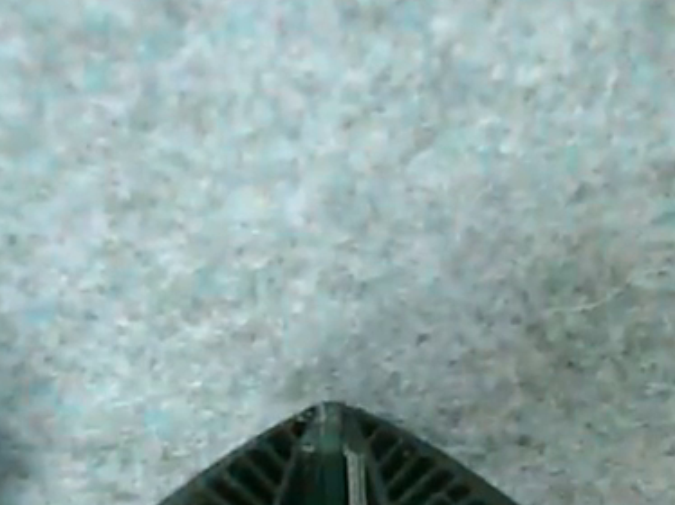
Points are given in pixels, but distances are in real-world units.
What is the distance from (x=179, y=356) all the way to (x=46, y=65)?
41 mm

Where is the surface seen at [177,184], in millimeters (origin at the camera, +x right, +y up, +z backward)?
(-20, 9, -106)

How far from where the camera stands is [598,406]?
113 mm

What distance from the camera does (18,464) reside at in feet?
0.40

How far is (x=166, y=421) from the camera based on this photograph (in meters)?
0.12

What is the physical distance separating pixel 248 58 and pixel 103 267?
0.111 feet

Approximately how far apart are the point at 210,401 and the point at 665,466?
6.6cm

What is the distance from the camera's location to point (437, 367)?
0.11 m

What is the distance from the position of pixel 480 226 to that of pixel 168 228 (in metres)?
0.04

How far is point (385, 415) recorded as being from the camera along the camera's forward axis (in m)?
0.12

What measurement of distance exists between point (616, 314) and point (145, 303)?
63 millimetres

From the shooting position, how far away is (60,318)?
0.370 feet

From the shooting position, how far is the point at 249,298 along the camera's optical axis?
0.11 metres

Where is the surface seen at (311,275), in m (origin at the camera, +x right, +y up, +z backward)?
(-0.003, -0.003, -0.109)

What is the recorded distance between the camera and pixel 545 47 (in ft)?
0.32

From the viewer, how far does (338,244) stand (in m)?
0.11

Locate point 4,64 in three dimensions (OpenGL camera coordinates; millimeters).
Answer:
(-40, 22, -102)
